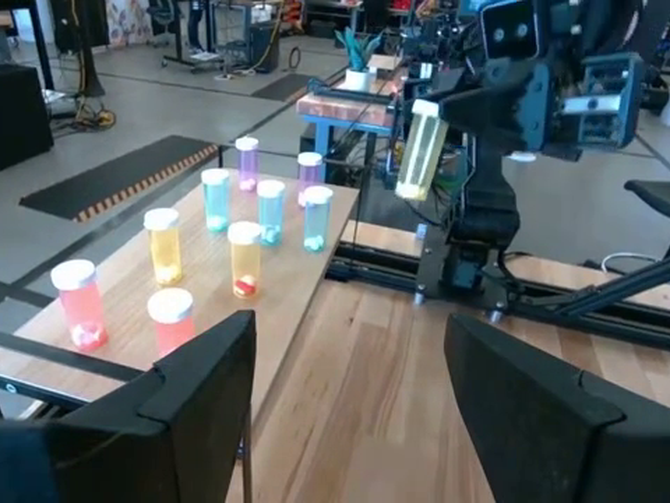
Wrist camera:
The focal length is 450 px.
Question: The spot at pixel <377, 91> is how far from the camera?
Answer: 181 centimetres or so.

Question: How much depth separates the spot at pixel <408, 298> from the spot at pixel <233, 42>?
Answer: Around 516 centimetres, I think.

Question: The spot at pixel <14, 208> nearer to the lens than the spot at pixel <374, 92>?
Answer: No.

